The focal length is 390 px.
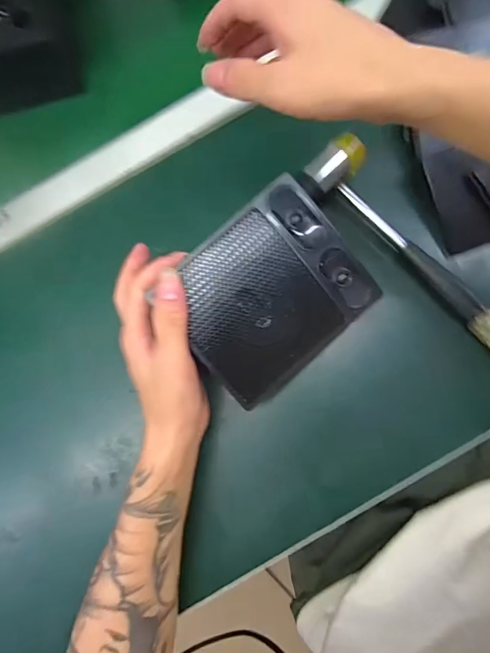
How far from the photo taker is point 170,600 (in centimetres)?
31.5

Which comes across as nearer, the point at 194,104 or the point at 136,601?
the point at 136,601

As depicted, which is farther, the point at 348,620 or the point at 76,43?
the point at 76,43

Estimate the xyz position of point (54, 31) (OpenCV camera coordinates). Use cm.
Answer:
(-20.9, -32.3, 42.9)

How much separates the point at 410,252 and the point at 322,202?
0.10 m

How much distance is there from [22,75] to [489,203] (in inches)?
19.97

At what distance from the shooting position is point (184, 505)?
32.5cm

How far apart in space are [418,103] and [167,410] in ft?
0.82

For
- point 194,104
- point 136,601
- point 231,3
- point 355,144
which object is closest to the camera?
point 231,3

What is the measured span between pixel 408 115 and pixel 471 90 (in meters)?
0.03

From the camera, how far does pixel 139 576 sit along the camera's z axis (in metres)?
0.29

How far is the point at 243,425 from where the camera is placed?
383mm

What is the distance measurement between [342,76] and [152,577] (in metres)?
0.37

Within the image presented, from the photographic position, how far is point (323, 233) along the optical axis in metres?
0.29

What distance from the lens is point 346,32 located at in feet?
0.73

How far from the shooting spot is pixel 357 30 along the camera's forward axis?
0.22m

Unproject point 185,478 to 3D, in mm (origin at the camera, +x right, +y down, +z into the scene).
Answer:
(-48, 122, 314)

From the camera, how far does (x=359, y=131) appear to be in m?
0.42

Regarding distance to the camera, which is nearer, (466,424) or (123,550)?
(123,550)

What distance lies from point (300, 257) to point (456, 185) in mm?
186

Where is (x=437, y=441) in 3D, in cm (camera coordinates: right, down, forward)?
(19.2, 11.5, 38.9)

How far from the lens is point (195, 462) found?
0.33m

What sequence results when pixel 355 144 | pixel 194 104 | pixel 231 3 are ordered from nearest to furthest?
pixel 231 3, pixel 355 144, pixel 194 104
